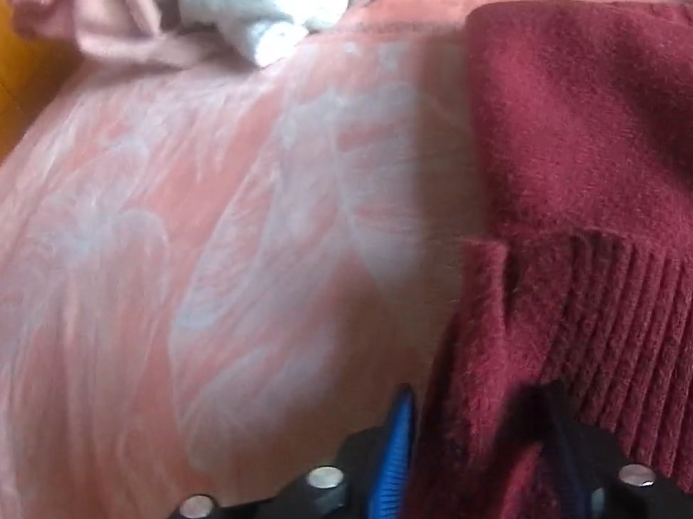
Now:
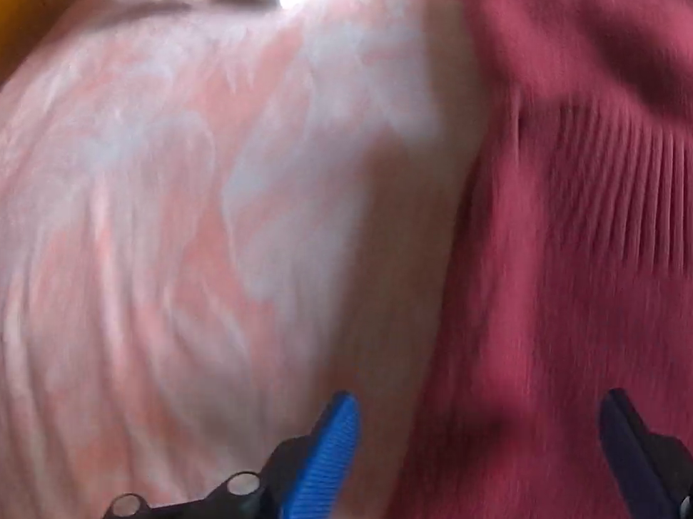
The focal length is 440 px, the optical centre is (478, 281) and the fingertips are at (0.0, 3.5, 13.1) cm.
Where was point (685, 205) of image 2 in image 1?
out of view
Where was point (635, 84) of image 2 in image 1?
[691, 177]
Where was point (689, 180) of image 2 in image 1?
out of view
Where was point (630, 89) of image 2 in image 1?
[684, 186]
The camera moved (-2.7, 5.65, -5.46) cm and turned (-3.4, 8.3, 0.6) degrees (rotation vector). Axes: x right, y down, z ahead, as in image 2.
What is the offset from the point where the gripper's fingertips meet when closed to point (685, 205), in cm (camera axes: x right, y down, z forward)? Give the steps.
Same point in image 1: out of view, so can't triangulate
Depth by eye ≈ 18.2 cm
Right of the camera ≈ 9.4 cm
Down from the camera ≈ -3.5 cm
From the fingertips = (right, down, depth) - fingertips = (9.4, -3.5, 18.2) - (0.0, 3.5, 13.1) = (9.4, -7.0, 5.1) cm
Is that point where the fingertips would close? no
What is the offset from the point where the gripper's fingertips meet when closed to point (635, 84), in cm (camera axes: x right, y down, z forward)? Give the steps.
Same point in image 1: (691, 177)
Lens distortion: too large to triangulate
Depth by eye ≈ 20.7 cm
Right of the camera ≈ 8.4 cm
Down from the camera ≈ -10.5 cm
From the fingertips = (right, down, depth) - fingertips = (8.4, -10.5, 20.7) - (0.0, 3.5, 13.1) = (8.4, -14.0, 7.6) cm
Is that point where the fingertips would close? no
